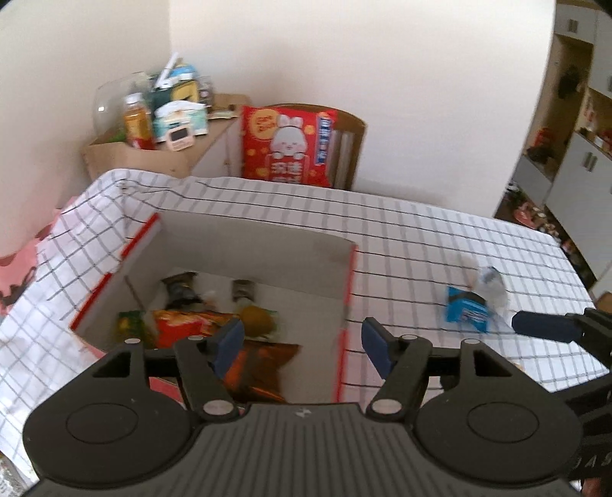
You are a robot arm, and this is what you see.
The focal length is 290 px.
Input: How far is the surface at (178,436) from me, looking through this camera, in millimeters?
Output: The surface at (178,436) sits about 47 mm away.
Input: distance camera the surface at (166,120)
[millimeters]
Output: About 670 mm from the camera.
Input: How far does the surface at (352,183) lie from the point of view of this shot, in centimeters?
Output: Close to 114.6 cm.
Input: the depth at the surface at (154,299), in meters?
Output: I'd estimate 0.372 m.
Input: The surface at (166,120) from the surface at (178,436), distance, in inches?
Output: Around 32.7 in, point to point.
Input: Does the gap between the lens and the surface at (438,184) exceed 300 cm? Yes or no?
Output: no
